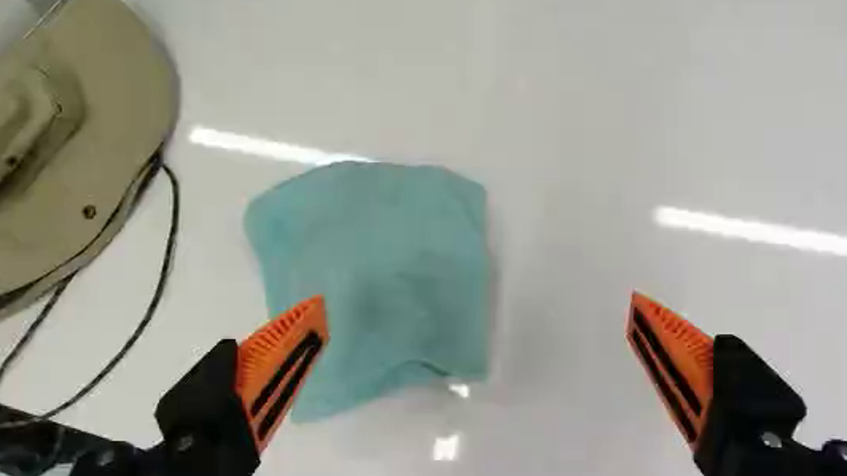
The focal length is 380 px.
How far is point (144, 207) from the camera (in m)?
0.338
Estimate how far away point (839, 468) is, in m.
0.096
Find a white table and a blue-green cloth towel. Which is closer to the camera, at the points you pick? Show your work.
White table: at (588, 48), depth ≈ 37.1 cm
Blue-green cloth towel: at (379, 277), depth ≈ 24.5 cm
Compare the depths: 24.5 < 37.1
Answer: blue-green cloth towel
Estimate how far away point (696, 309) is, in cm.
28.5
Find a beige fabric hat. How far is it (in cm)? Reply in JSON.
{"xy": [83, 142], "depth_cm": 33.7}
